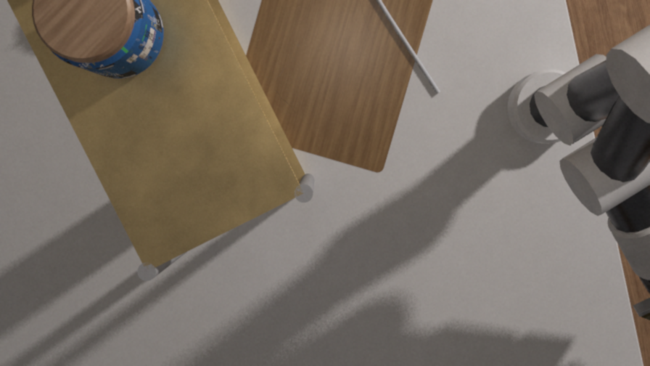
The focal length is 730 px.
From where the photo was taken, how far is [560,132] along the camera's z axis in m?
0.783

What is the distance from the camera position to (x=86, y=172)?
917mm

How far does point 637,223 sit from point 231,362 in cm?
51.5

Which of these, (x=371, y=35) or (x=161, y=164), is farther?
(x=371, y=35)

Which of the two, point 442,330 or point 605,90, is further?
point 442,330

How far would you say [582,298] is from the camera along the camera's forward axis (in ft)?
3.053

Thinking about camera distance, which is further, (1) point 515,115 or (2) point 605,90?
(1) point 515,115

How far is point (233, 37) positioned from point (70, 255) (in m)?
0.344

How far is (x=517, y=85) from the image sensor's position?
900 millimetres

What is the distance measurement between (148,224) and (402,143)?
0.390 m

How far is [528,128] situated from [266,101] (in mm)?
324

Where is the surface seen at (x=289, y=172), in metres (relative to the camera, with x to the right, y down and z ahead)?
(-0.031, -0.009, 0.634)

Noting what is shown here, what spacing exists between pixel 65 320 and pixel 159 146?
40.5cm

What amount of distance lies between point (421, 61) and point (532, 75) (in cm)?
13.7

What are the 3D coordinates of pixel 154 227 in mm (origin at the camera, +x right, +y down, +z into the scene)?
(-149, 39, 635)

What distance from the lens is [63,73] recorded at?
2.062 feet

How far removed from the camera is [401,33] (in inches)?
35.73

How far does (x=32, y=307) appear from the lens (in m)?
0.924

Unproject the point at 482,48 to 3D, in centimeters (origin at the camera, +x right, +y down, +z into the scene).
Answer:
(19.8, -17.0, 91.5)

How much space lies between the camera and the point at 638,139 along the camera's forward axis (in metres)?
0.623

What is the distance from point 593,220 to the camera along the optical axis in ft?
3.039
